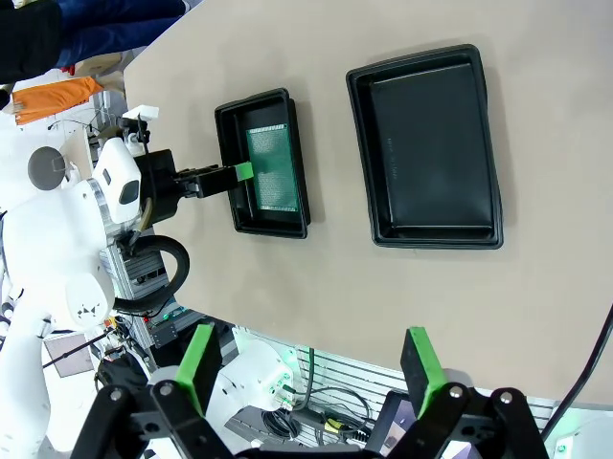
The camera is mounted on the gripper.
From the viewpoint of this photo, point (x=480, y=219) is 32 cm away.
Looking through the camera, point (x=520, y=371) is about 33 cm away.
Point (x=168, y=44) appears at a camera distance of 53 cm.
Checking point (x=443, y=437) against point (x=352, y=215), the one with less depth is point (x=443, y=437).
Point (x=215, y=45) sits 46 cm from the camera.
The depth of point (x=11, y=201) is 212 cm.
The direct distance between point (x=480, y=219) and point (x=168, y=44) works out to 59 cm.
